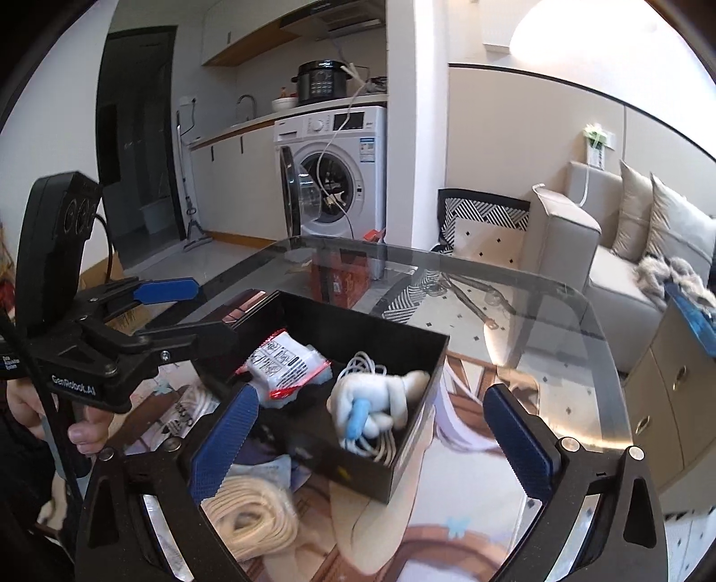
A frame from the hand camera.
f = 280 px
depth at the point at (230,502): 131mm
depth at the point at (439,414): 231mm
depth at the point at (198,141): 1547mm
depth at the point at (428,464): 190mm
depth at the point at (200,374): 189mm
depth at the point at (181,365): 277mm
